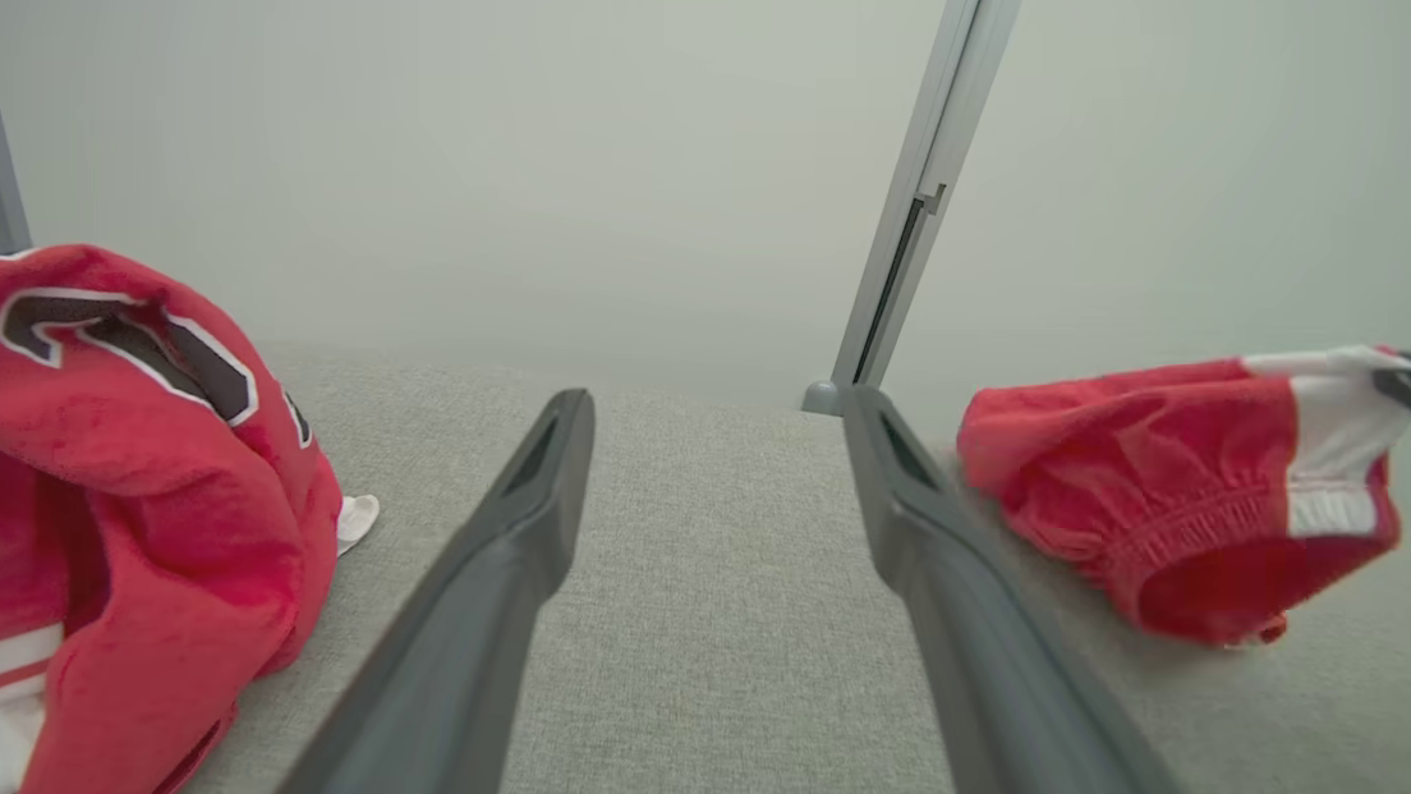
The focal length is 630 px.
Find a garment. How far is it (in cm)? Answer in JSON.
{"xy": [1168, 486], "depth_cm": 24.0}
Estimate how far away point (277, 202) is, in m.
0.654
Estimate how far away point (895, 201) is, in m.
0.691
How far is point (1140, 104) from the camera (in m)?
0.644
